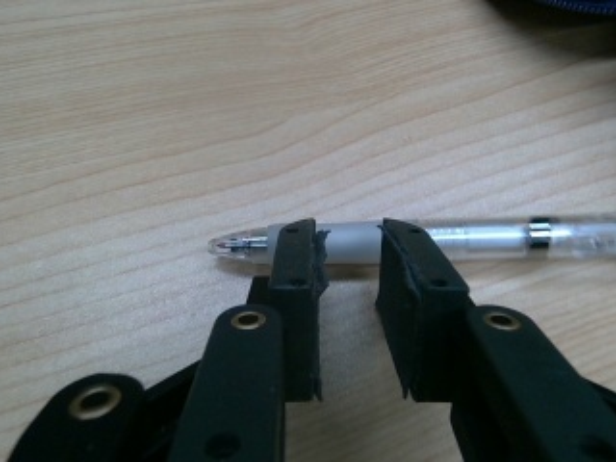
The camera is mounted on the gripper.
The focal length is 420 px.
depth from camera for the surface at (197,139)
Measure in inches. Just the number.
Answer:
5.5
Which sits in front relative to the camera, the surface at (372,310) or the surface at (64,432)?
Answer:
surface at (64,432)
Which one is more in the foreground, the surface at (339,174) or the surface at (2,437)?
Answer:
surface at (2,437)
